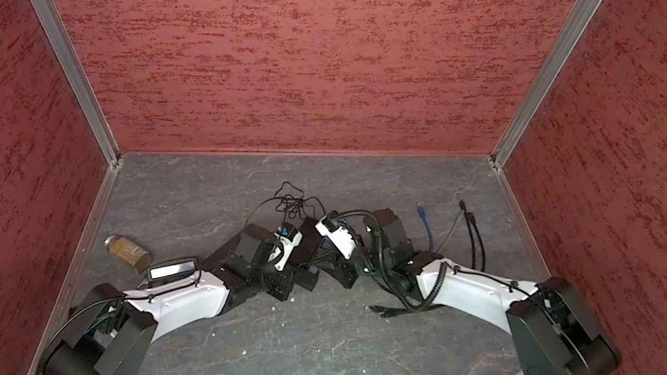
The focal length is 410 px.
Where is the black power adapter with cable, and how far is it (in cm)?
(290, 197), 113.1 cm
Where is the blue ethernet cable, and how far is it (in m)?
(419, 207), 1.114 m
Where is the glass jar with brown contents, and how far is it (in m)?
(123, 250), 0.964 m
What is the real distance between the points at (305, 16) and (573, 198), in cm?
76.5
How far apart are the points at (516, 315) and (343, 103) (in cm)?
76.9
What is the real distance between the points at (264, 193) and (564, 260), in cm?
77.6
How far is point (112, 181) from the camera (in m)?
1.207
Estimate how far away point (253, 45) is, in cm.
98.7
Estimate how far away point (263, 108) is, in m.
1.136
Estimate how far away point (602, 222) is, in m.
0.877
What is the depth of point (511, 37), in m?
0.982
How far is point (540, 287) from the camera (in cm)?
50.9
